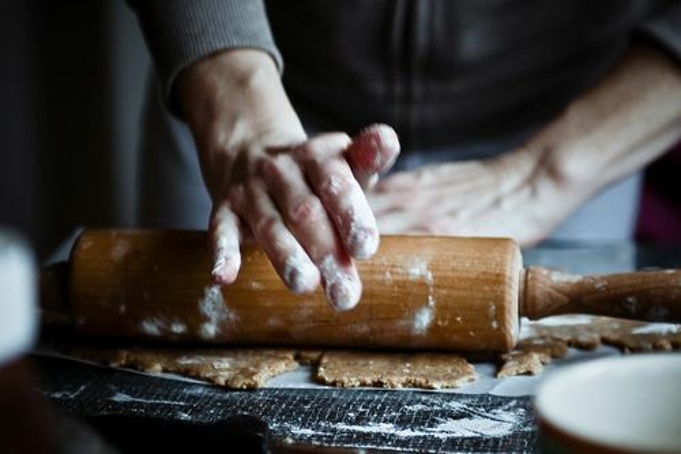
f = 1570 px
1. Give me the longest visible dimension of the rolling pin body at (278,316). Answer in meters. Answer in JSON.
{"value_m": 0.248}
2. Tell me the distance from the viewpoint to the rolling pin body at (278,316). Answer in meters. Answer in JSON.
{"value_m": 0.874}
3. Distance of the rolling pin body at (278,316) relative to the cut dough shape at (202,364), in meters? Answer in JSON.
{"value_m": 0.050}
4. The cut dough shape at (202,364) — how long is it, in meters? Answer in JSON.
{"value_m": 0.122}
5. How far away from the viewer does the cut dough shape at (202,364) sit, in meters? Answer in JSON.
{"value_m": 0.869}
